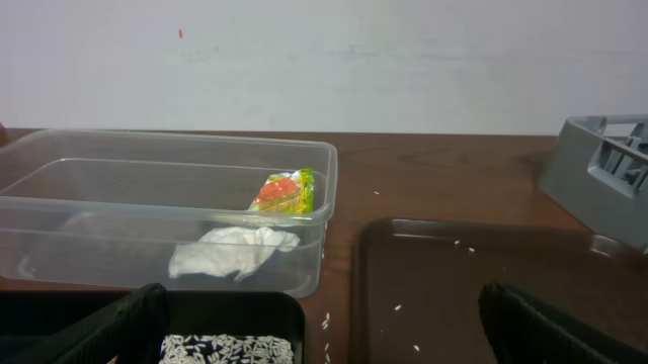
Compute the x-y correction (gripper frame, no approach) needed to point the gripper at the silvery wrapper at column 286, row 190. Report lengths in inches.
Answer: Aligning the claw with the silvery wrapper at column 286, row 190 in the gripper frame takes 1.6 in to the left and 3.1 in down.
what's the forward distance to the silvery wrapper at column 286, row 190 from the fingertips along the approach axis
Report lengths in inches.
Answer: The axial distance from the jaws to the silvery wrapper at column 286, row 190 is 8.5 in.
